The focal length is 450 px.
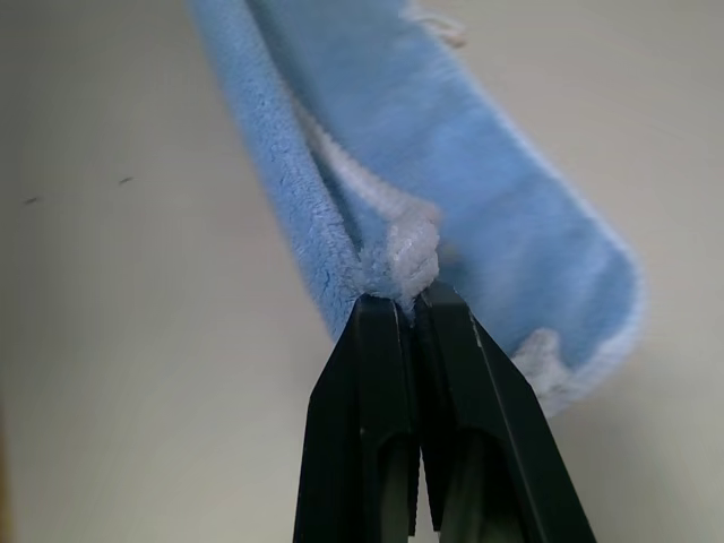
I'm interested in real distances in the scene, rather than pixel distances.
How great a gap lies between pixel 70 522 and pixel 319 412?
0.12 m

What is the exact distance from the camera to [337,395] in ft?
0.21

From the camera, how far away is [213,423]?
0.15 m

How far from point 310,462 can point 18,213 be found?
187 mm

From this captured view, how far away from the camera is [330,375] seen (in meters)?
0.07

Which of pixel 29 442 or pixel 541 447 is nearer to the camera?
pixel 541 447

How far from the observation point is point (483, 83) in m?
0.26

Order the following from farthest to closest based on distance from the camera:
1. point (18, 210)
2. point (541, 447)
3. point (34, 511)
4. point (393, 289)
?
point (18, 210) > point (34, 511) > point (393, 289) > point (541, 447)

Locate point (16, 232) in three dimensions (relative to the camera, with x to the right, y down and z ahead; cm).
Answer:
(-13.5, -1.6, 17.7)

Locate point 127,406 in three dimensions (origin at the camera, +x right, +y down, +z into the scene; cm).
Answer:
(-7.6, 4.4, 14.8)

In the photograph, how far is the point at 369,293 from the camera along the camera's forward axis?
8.6 cm

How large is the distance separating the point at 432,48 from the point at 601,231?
135mm

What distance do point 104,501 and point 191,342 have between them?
5.4cm

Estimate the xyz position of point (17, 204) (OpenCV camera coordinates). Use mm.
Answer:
(-140, -29, 184)

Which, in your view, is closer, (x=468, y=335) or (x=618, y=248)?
(x=468, y=335)

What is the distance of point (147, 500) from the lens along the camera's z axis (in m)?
0.14

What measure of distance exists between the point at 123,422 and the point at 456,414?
5.03 inches

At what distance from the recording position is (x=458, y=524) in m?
0.06

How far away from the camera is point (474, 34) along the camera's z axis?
0.28m

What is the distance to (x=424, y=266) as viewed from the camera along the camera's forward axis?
0.09 metres

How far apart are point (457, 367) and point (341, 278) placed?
0.04 metres

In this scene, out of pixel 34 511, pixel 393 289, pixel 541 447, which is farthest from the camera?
pixel 34 511
